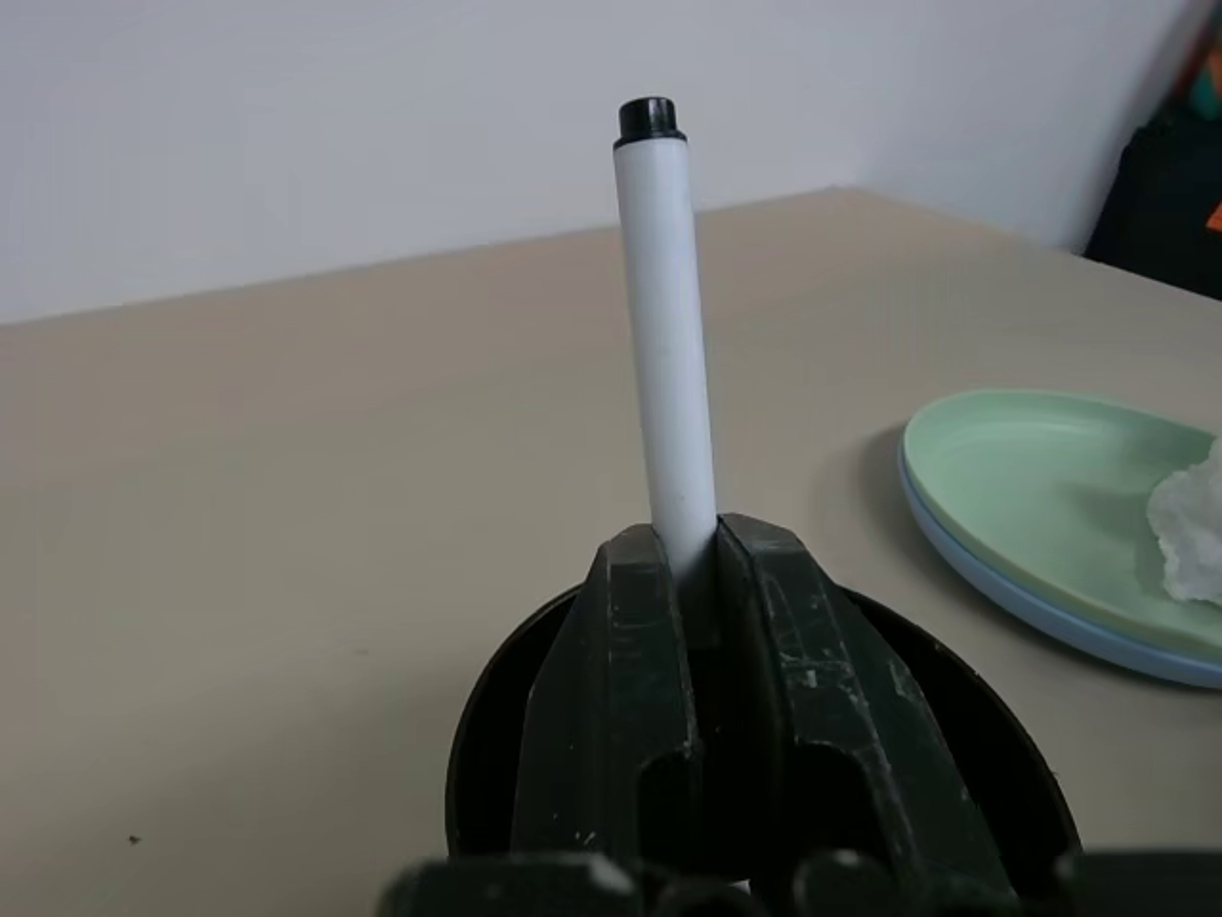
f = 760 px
Operator: What is the true 3D distance from the barrel seen at <667, 362> to the crumpled white tissue seen at <1192, 530>? Use cm.
Robot: about 32.2 centimeters
Operator: how long is the barrel seen at <667, 362> actually, not in the image
Use cm.
Robot: about 5.9 centimeters
Operator: Given the crumpled white tissue seen at <1192, 530> and the barrel seen at <667, 362>, return the one farther from the camera.
Robot: the crumpled white tissue
